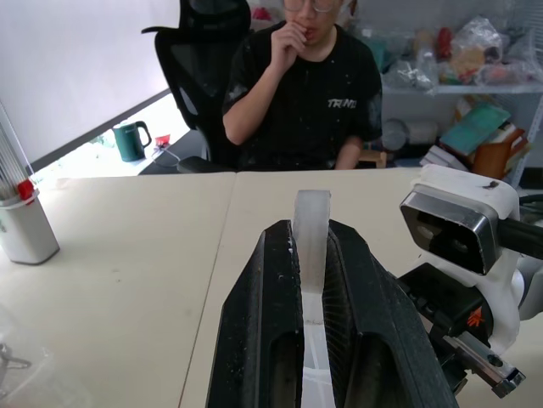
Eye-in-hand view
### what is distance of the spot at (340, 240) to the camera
3.3 in

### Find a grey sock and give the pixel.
no grey sock visible

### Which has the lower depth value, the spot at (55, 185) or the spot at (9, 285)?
the spot at (9, 285)

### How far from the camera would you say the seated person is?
35.0 in

